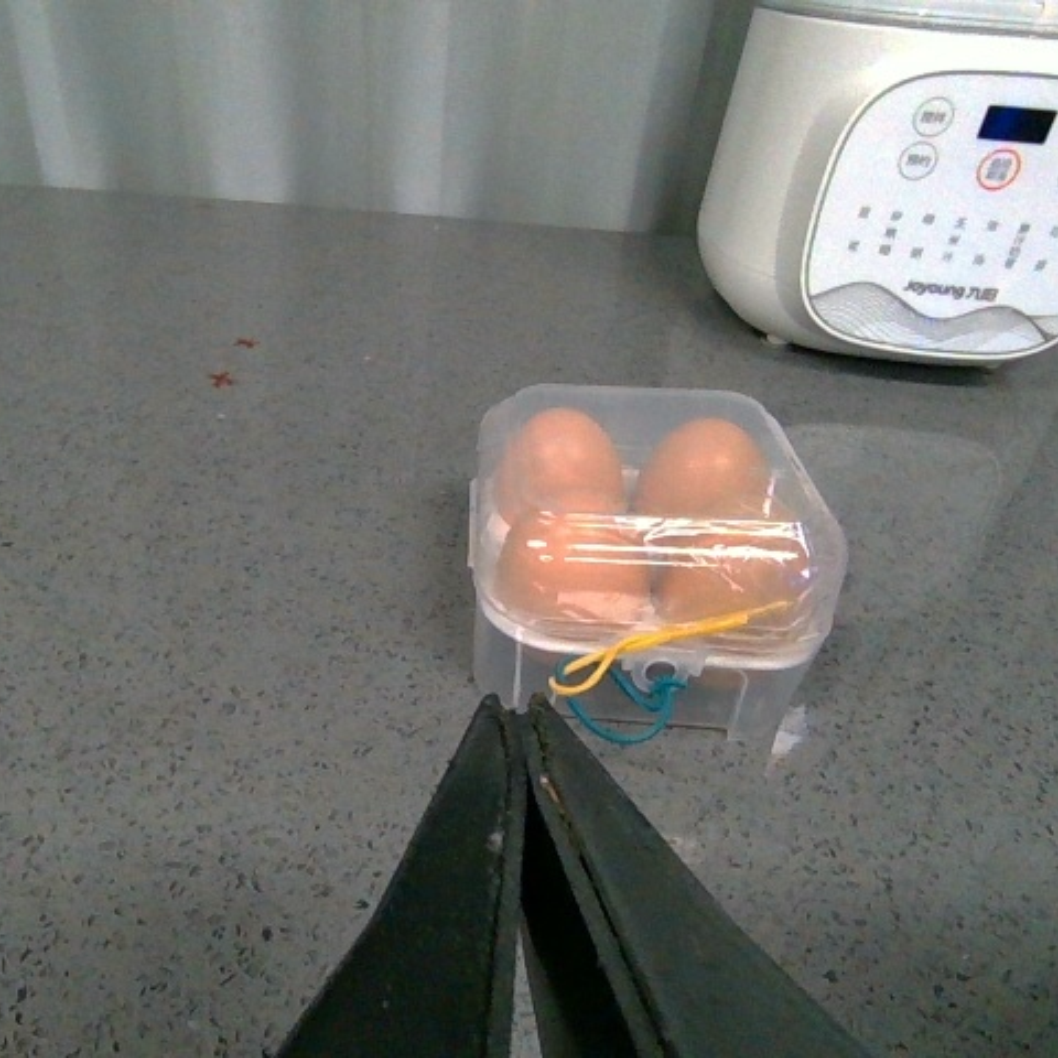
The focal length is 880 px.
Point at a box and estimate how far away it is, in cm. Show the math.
Location: (655, 527)
Endpoints: (470, 563), (845, 563)
Span in pixels = 845 - 470 = 375 px
True span ≈ 9.8 cm
Distance = focal length · true span / span in pixels = 880 · 9.8 / 375 = 23.0 cm
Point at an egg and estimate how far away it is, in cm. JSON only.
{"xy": [563, 468], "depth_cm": 26.5}
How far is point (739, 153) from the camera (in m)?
0.49
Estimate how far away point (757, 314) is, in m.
0.50
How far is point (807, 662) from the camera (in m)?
0.24
